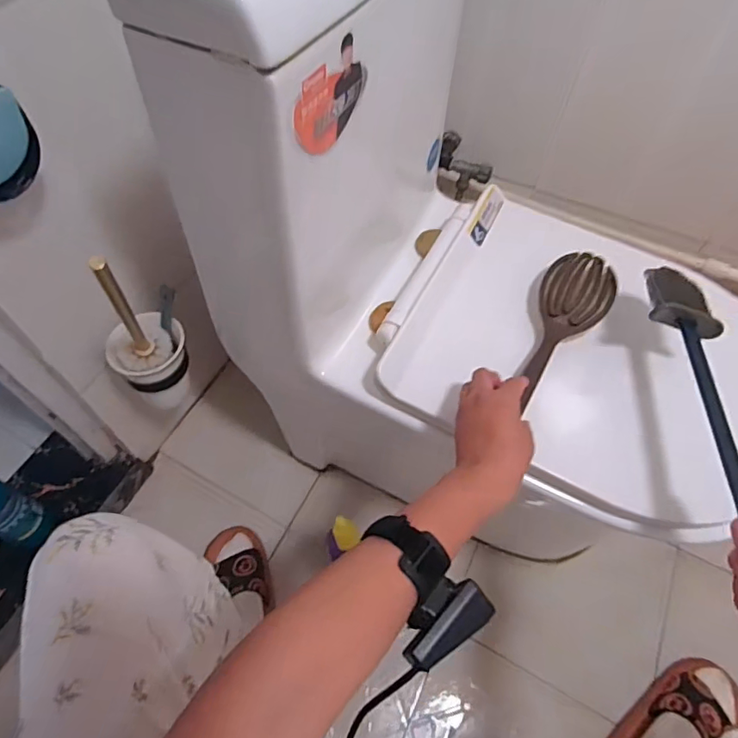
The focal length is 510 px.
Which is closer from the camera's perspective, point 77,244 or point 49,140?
point 49,140

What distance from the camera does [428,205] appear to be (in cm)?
72.9

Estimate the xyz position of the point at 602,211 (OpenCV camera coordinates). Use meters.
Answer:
(0.419, -0.294, 0.944)

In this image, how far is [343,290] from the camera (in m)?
0.638

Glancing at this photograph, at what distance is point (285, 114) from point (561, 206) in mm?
776

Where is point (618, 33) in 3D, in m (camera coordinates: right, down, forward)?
(0.348, -0.479, 0.717)

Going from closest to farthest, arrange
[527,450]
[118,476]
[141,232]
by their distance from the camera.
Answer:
[527,450]
[141,232]
[118,476]

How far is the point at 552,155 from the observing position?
0.899 meters

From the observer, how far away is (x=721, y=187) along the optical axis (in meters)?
0.824

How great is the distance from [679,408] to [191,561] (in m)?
0.546

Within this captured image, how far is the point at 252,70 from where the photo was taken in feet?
0.982

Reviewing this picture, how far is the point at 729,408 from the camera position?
0.635 m

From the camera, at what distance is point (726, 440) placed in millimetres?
466

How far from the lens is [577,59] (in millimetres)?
761

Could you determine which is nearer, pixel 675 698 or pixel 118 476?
pixel 675 698

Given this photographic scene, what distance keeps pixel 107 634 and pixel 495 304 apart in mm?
519

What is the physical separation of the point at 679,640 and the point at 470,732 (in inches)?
14.07

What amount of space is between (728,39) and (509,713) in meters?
0.974

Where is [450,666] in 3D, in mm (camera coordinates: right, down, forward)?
(118, 447, 813)

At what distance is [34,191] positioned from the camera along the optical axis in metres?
0.496

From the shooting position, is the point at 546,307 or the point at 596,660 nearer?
the point at 546,307

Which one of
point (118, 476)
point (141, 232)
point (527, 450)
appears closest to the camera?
point (527, 450)

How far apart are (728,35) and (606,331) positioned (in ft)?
1.450
